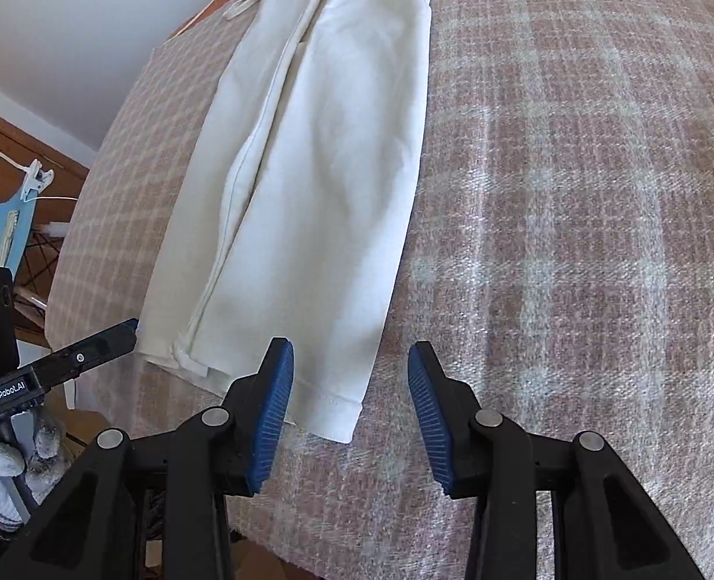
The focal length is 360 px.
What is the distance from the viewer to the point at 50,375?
147 millimetres

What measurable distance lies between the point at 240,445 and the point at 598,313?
12.2 centimetres

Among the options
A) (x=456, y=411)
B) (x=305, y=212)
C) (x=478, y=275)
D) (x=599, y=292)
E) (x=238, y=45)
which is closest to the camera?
(x=456, y=411)

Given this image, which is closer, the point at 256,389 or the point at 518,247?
the point at 256,389

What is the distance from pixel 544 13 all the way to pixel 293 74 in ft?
0.582

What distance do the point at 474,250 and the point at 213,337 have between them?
5.31 inches

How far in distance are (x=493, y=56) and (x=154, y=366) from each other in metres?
0.287

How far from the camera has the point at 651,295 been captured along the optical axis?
100mm

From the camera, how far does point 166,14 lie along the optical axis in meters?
0.566

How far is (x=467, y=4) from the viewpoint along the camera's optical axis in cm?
17.1

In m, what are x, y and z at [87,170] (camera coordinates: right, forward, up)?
(-1.371, 1.368, 0.577)

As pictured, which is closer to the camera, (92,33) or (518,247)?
(518,247)

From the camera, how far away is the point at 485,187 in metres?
0.142

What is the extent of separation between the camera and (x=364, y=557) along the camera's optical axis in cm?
12.4

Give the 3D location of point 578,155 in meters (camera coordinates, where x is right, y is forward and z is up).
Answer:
(0.095, 0.124, 0.055)

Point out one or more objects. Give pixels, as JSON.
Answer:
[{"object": "grey knitted glove", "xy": [10, 459]}]

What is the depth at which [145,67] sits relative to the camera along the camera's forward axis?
50.6cm

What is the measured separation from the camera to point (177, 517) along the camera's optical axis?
48 millimetres
